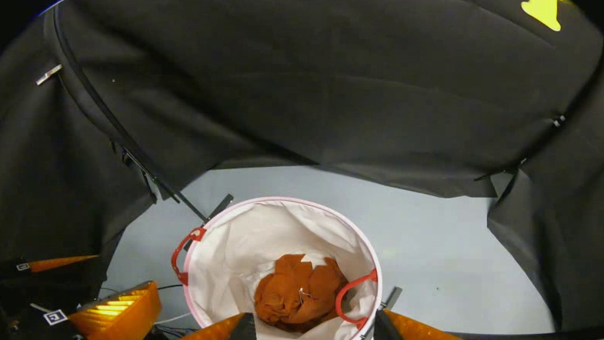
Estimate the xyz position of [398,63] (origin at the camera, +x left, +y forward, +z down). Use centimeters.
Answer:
(-23.8, 55.1, -32.3)

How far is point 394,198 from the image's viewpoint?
1.009m

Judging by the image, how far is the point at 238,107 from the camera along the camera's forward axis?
0.750 m

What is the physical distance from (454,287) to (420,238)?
0.942 feet

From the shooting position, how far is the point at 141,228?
3.567ft

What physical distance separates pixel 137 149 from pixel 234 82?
0.530m

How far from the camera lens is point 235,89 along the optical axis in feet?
2.264

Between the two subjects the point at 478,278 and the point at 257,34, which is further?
the point at 478,278

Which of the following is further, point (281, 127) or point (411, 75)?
point (281, 127)

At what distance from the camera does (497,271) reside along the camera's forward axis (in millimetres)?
779

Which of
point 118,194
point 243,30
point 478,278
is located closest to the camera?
point 243,30

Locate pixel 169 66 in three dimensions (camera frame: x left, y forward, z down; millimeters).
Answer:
(393, 609, -373)

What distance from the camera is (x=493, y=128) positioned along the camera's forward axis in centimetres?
65.6

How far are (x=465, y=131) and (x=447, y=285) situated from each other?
68.3 cm

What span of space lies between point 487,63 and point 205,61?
757 mm

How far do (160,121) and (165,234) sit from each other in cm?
64.1

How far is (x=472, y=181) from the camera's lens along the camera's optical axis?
987mm

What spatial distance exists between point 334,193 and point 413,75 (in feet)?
2.074

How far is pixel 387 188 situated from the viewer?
1.035m

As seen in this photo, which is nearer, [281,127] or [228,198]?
[281,127]

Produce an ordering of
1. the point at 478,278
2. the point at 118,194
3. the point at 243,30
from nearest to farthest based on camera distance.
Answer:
the point at 243,30, the point at 478,278, the point at 118,194

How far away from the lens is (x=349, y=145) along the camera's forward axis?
0.864 m

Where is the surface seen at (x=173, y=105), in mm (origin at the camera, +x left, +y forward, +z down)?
(435, 744, -270)
